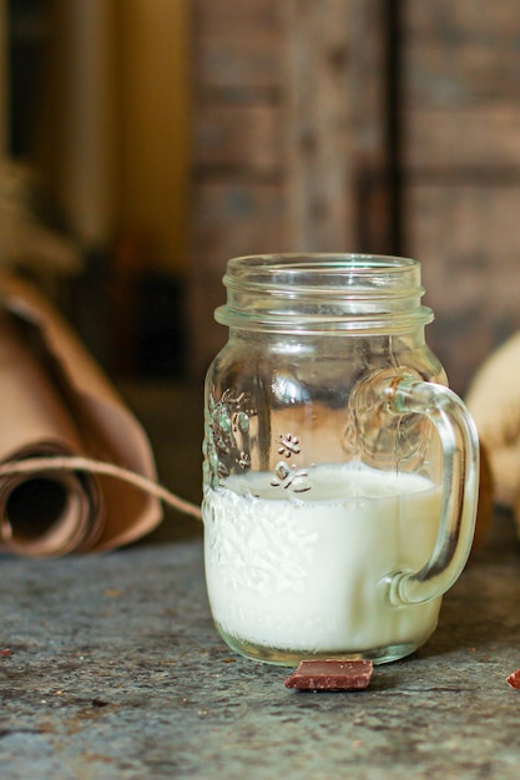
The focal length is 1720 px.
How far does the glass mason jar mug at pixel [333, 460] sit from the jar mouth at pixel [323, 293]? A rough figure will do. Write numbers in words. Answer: Sixty-one millimetres
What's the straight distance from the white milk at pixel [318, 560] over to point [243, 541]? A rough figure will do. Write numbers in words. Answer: Twenty-nine millimetres
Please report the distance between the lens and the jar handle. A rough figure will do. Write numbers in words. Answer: Five hundred seventy-six millimetres
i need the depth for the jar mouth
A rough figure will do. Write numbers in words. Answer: Five hundred eighty-eight millimetres
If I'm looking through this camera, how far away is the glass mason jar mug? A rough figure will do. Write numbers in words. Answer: Six hundred six millimetres
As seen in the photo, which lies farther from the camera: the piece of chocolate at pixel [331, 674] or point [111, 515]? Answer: Point [111, 515]
